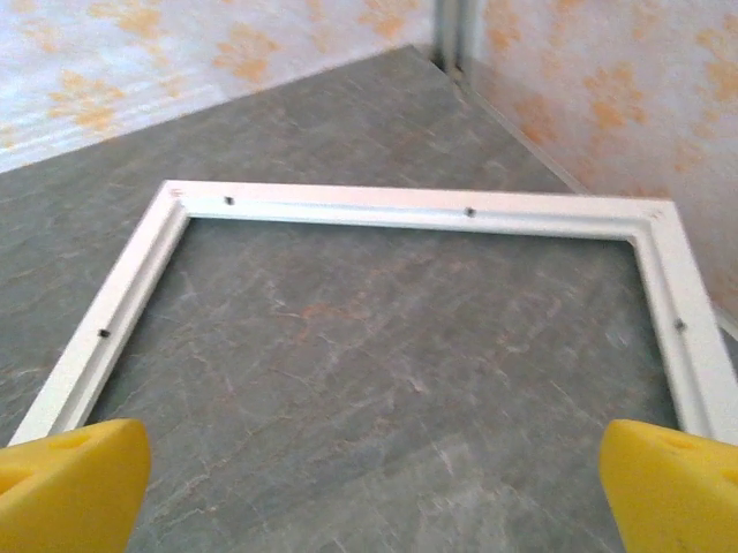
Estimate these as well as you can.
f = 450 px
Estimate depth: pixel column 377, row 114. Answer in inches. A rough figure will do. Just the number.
16
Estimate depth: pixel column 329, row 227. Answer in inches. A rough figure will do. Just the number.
13
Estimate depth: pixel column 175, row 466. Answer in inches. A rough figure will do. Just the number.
9
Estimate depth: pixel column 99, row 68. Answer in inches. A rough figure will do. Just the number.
15
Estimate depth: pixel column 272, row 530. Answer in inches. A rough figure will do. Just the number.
8
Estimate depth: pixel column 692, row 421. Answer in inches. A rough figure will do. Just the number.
8
